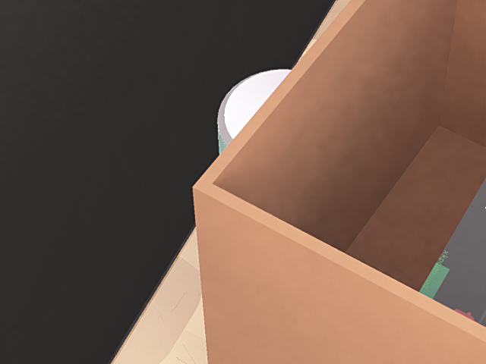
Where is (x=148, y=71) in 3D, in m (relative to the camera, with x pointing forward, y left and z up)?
(1.619, 0.113, 0.133)

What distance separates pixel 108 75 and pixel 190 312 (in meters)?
0.745

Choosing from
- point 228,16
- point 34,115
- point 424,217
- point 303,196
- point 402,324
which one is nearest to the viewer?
point 402,324

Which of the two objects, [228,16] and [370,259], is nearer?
[370,259]

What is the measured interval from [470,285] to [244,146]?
0.126m

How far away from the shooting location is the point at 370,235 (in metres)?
0.832

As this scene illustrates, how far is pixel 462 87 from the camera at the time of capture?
0.842 m

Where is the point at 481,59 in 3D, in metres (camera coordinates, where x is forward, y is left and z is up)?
(0.814, -0.144, 0.074)

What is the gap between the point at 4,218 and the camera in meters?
1.399

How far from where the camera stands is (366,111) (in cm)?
73.4

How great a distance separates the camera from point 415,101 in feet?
2.655

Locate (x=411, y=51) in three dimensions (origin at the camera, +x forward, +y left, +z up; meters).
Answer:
(0.756, -0.095, 0.073)

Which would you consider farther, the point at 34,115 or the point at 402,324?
the point at 34,115

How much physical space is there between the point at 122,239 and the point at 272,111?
3.756ft

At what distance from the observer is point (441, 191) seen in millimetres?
851

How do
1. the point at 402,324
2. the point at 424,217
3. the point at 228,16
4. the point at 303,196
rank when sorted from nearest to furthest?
the point at 402,324 < the point at 303,196 < the point at 424,217 < the point at 228,16

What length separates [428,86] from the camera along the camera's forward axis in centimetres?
81.9

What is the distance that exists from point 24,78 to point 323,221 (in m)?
0.641

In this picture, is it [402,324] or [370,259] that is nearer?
[402,324]

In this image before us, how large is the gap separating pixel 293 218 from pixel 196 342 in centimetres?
12.5

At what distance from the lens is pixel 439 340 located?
0.558 m

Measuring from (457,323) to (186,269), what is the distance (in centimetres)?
30.5

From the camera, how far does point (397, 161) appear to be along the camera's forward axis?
0.834 meters
